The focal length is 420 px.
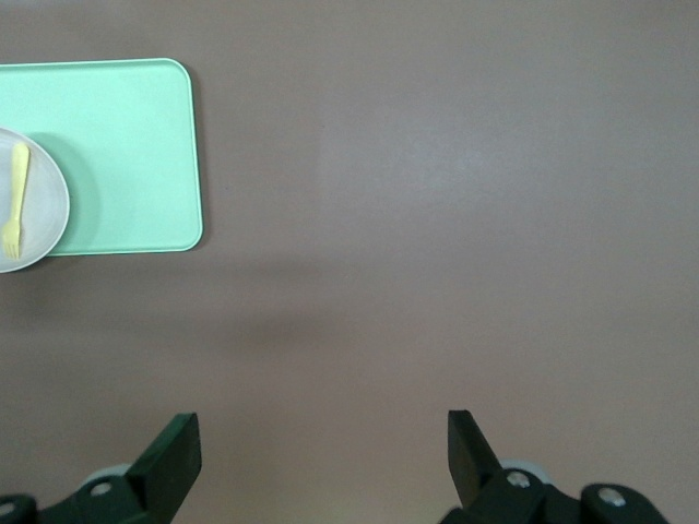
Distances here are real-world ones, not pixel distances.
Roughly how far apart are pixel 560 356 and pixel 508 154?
0.31 m

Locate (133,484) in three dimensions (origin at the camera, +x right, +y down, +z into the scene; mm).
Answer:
(-58, 59, 112)

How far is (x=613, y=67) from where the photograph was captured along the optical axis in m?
0.57

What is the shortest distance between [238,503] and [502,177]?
2.132 ft

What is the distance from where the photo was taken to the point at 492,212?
0.60 metres

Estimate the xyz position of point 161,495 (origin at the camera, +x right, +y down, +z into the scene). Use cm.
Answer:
(-5.4, 6.6, 11.8)

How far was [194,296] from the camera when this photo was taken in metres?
0.63

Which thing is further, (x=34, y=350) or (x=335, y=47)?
(x=34, y=350)

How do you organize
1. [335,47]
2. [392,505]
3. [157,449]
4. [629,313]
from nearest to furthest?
1. [157,449]
2. [335,47]
3. [629,313]
4. [392,505]

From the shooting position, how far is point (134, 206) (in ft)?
1.99

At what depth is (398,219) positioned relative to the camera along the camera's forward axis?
606mm

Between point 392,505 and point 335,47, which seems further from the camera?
point 392,505

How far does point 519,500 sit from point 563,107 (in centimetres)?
60.8

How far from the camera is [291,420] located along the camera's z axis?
2.143 feet

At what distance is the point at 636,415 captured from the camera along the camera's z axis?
0.64 metres

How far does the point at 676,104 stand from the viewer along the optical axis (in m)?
0.57

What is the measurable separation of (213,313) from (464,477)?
0.56 m

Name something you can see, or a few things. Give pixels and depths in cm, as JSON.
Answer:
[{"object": "fork", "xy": [15, 197], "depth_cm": 60.0}, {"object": "plate", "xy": [42, 214], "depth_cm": 60.8}, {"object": "light-green tray", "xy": [120, 141], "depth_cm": 59.4}]
